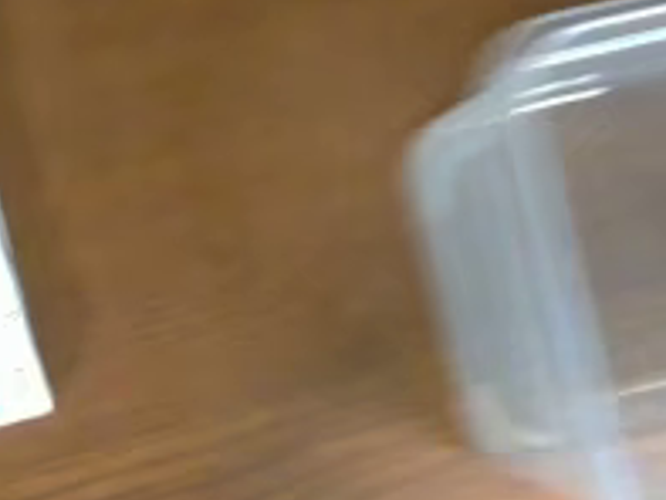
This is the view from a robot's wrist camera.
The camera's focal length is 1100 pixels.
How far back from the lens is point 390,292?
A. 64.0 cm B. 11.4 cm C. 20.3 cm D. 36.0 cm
D
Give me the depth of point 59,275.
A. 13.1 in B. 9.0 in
A
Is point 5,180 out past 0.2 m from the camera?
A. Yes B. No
A
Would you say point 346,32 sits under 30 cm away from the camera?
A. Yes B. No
B
